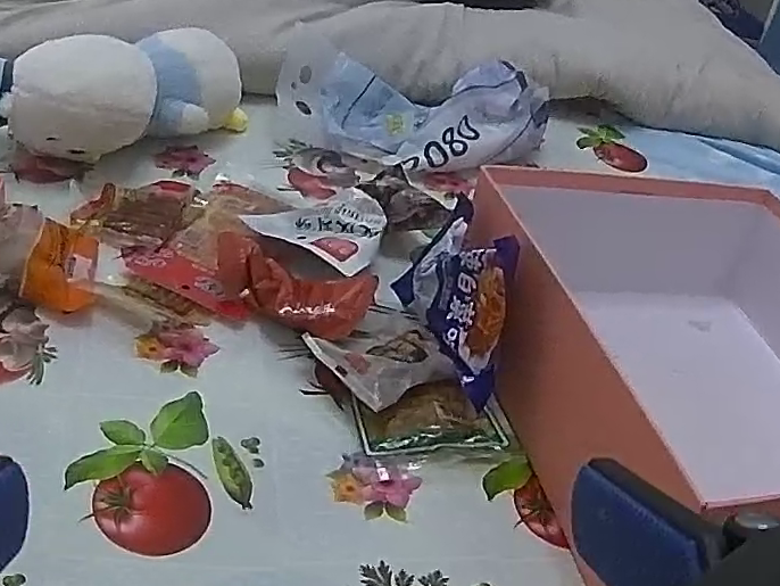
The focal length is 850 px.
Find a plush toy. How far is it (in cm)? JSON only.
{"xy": [73, 96], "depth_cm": 69.1}
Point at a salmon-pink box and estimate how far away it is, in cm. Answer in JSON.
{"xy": [686, 337], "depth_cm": 69.6}
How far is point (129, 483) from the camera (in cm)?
48.5
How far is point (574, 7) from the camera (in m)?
1.19
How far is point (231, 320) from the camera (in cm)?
62.4
